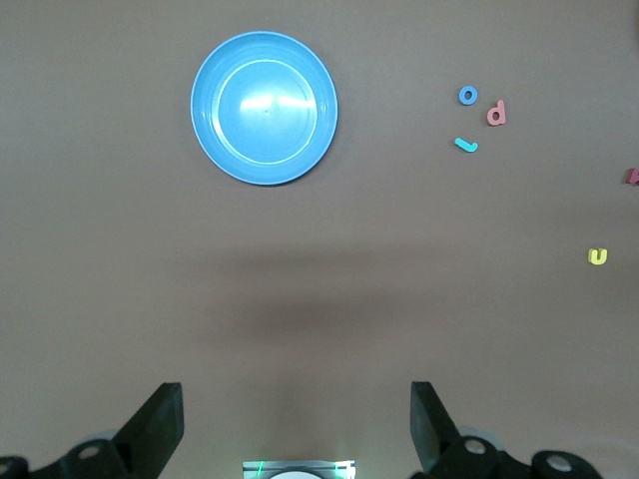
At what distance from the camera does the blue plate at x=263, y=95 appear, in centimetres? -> 53.2 centimetres from the camera.
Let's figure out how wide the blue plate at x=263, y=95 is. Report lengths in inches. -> roughly 7.7 inches
